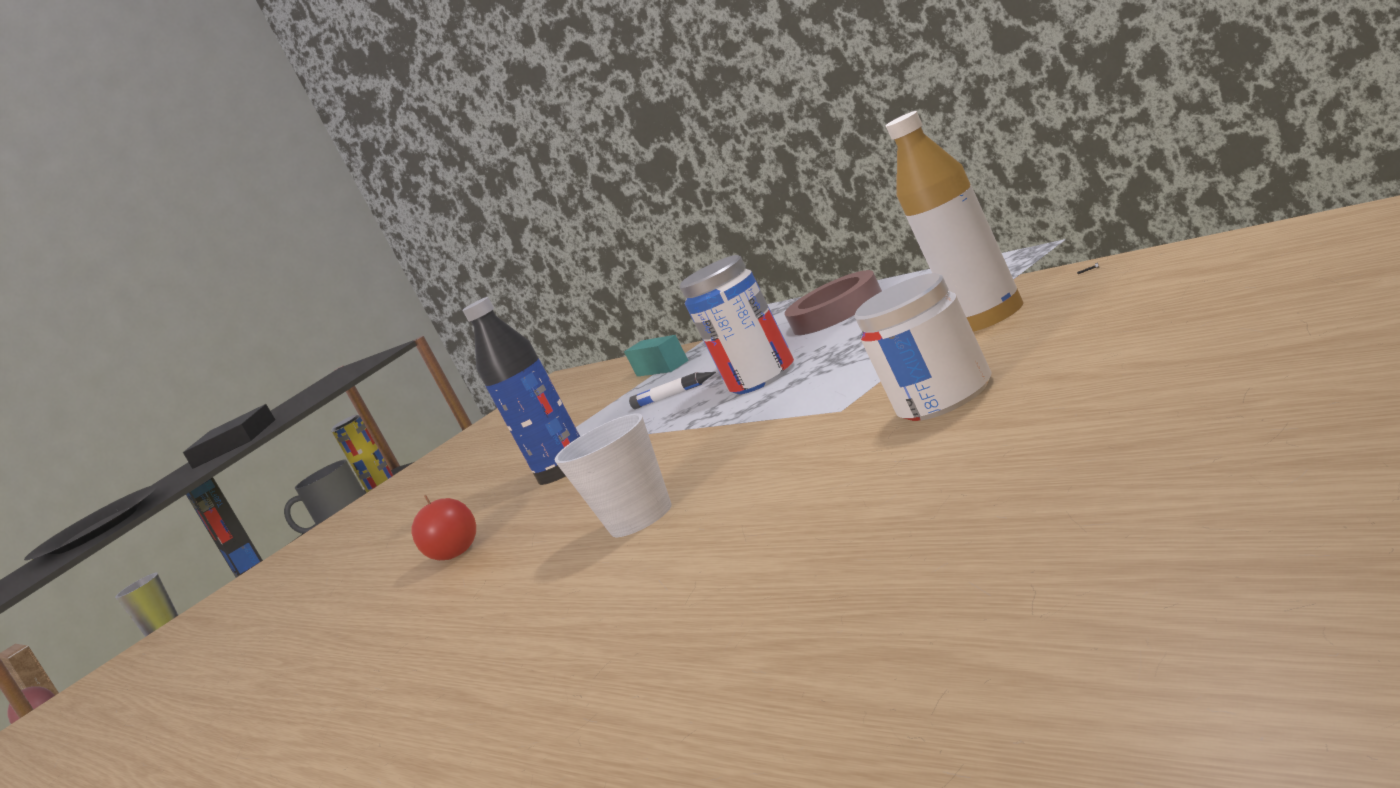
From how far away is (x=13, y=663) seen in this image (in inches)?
97.54

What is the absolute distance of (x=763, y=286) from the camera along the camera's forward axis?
15.028ft

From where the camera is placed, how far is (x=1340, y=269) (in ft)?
3.598

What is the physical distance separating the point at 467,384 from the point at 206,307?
1.026m

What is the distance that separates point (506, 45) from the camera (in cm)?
469.3

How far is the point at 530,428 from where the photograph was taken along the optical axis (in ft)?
5.233

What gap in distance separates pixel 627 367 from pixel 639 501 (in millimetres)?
706

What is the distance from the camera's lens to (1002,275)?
1.379 meters

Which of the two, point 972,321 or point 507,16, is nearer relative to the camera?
point 972,321

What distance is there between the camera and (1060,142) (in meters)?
3.850

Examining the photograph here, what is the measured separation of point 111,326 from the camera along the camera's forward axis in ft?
15.062

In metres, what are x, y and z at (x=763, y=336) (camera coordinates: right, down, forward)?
(0.064, -0.058, 1.551)

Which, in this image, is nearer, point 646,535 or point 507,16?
point 646,535

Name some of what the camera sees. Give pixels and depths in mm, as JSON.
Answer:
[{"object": "block", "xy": [656, 356], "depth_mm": 1846}, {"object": "bottle", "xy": [951, 226], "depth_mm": 1359}]

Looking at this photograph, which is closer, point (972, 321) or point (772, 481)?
point (772, 481)

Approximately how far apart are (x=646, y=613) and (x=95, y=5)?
14.145 feet

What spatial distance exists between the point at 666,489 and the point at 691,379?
38.0 centimetres

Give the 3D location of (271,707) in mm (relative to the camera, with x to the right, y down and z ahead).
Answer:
(-373, 273, 1337)
